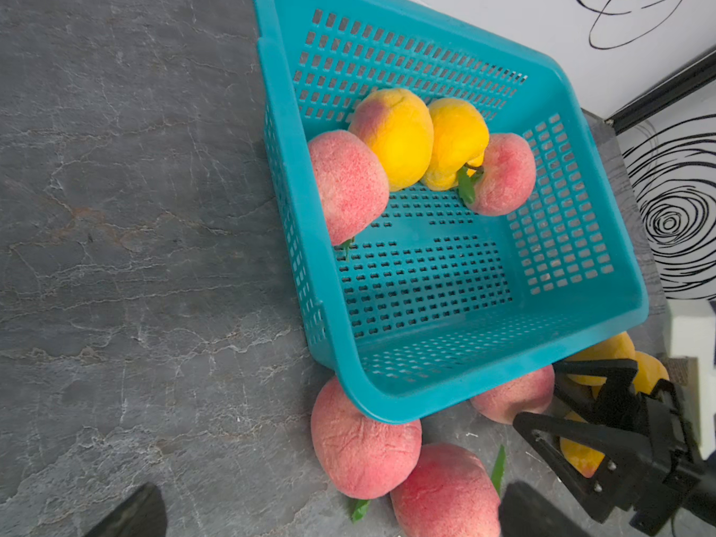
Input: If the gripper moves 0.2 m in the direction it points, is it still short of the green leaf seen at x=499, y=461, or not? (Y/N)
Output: N
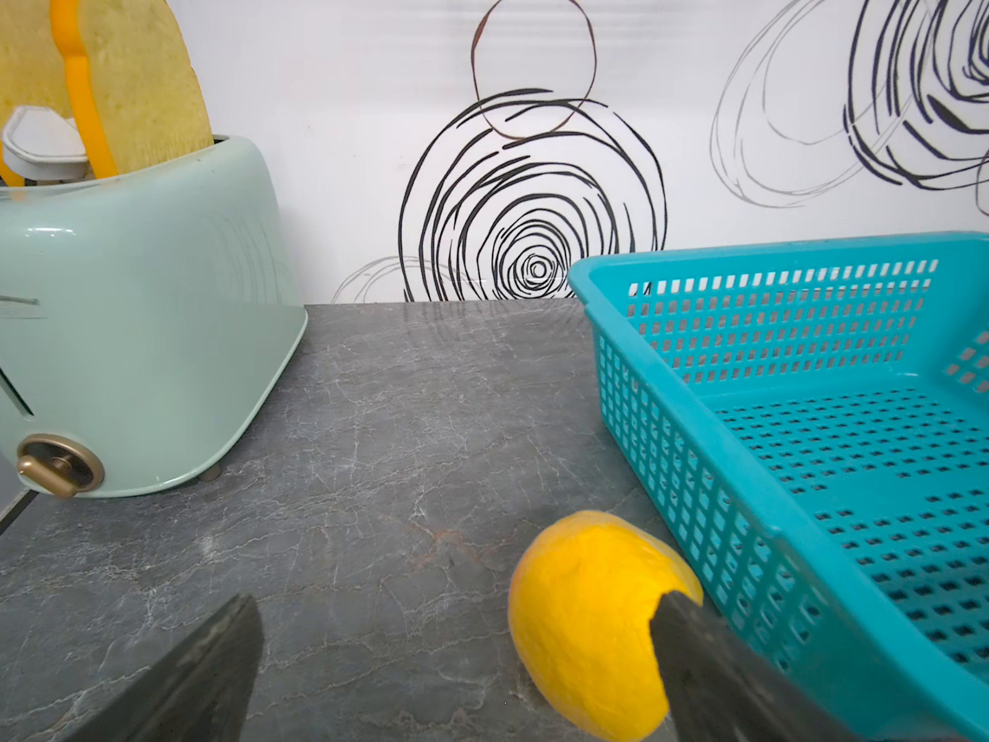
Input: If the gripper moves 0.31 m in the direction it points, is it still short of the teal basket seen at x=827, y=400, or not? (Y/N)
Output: N
